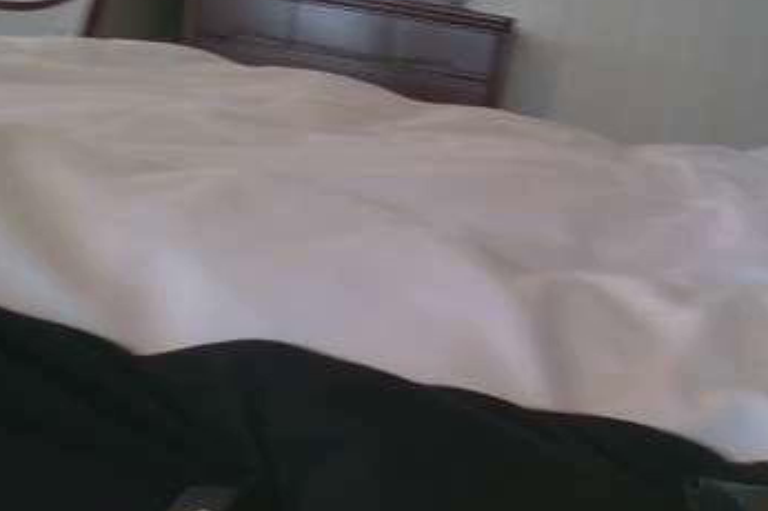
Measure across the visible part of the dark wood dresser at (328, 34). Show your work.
Actual size: about 114.8 cm
Edge pixels: (185, 11), (504, 64)
Size in pixels = sqrt((504 - 185)^2 + (64 - 11)^2) = 323 px
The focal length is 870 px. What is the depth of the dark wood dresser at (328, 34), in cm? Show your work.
Depth = focal length * actual size / size in pixels = 870 * 114.8 / 323 = 309.2 cm
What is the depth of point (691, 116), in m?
3.424
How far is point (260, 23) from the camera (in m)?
3.052
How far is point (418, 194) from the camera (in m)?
0.476
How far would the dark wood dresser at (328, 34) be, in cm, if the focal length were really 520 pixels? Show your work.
Depth = focal length * actual size / size in pixels = 520 * 114.8 / 323 = 184.8 cm
